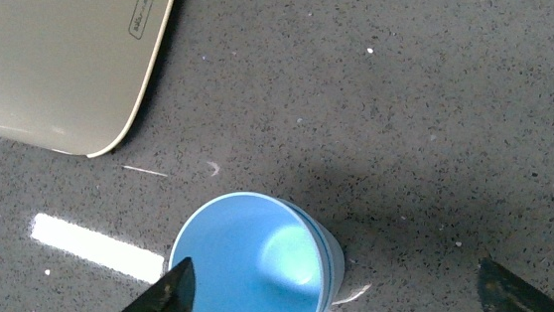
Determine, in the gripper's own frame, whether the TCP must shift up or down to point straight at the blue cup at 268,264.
down
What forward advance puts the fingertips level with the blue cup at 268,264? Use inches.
5.0 inches
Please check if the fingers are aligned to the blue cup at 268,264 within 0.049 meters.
no
